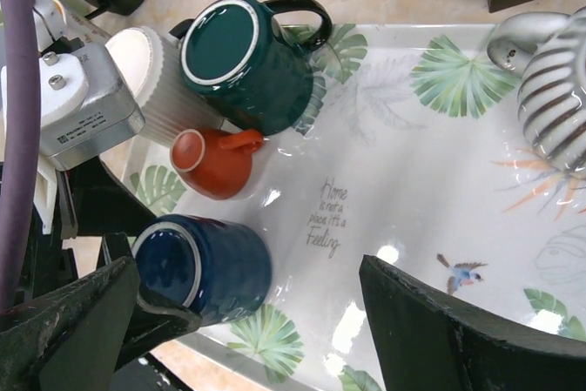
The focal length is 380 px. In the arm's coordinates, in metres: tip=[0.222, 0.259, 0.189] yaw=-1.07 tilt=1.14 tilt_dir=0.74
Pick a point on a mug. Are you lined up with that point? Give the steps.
Mug: at (245, 69)
Going straight down, the gripper lands at: (350, 278)
Gap right in the picture: about -0.044 m
Gap up in the picture: about 0.143 m
Picture right, in the arm's axes = (cos(yaw), sin(yaw)) = (cos(-1.07), sin(-1.07)) = (0.480, -0.877)
Picture up, in the arm's axes = (-sin(yaw), cos(yaw)) = (0.877, 0.480)
Move = gap right * picture right + gap up * picture up = -0.044 * (0.480, -0.877) + 0.143 * (0.877, 0.480) = (0.104, 0.107) m
Goal = tip + move = (0.222, 0.259) + (0.104, 0.107) = (0.326, 0.366) m
Distance to move = sqrt(0.104^2 + 0.107^2) = 0.149 m
Lined up (within 0.02 m)? 0.149 >= 0.02, so no
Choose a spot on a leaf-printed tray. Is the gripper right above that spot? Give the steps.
Leaf-printed tray: at (402, 178)
Going straight down, the gripper lands at: (350, 278)
Gap right in the picture: about 0.045 m
Gap up in the picture: about 0.076 m
Picture right, in the arm's axes = (cos(yaw), sin(yaw)) = (cos(-1.07), sin(-1.07)) = (0.480, -0.877)
Picture up, in the arm's axes = (-sin(yaw), cos(yaw)) = (0.877, 0.480)
Move = gap right * picture right + gap up * picture up = 0.045 * (0.480, -0.877) + 0.076 * (0.877, 0.480) = (0.088, -0.003) m
Goal = tip + move = (0.222, 0.259) + (0.088, -0.003) = (0.310, 0.256) m
Distance to move = sqrt(0.088^2 + (-0.003)^2) = 0.088 m
Lined up (within 0.02 m)? 0.088 >= 0.02, so no
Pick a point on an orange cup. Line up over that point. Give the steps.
Orange cup: at (210, 151)
Going straight down, the gripper lands at: (350, 278)
Gap right in the picture: about -0.097 m
Gap up in the picture: about 0.103 m
Picture right, in the arm's axes = (cos(yaw), sin(yaw)) = (cos(-1.07), sin(-1.07)) = (0.480, -0.877)
Picture up, in the arm's axes = (-sin(yaw), cos(yaw)) = (0.877, 0.480)
Move = gap right * picture right + gap up * picture up = -0.097 * (0.480, -0.877) + 0.103 * (0.877, 0.480) = (0.044, 0.135) m
Goal = tip + move = (0.222, 0.259) + (0.044, 0.135) = (0.266, 0.394) m
Distance to move = sqrt(0.044^2 + 0.135^2) = 0.142 m
Lined up before moving (within 0.02 m)? 0.142 >= 0.02, so no
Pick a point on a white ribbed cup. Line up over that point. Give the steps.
White ribbed cup: at (177, 112)
Going straight down, the gripper lands at: (350, 278)
Gap right in the picture: about -0.128 m
Gap up in the picture: about 0.142 m
Picture right, in the arm's axes = (cos(yaw), sin(yaw)) = (cos(-1.07), sin(-1.07)) = (0.480, -0.877)
Picture up, in the arm's axes = (-sin(yaw), cos(yaw)) = (0.877, 0.480)
Move = gap right * picture right + gap up * picture up = -0.128 * (0.480, -0.877) + 0.142 * (0.877, 0.480) = (0.063, 0.180) m
Goal = tip + move = (0.222, 0.259) + (0.063, 0.180) = (0.285, 0.439) m
Distance to move = sqrt(0.063^2 + 0.180^2) = 0.191 m
Lined up before moving (within 0.02 m)? 0.191 >= 0.02, so no
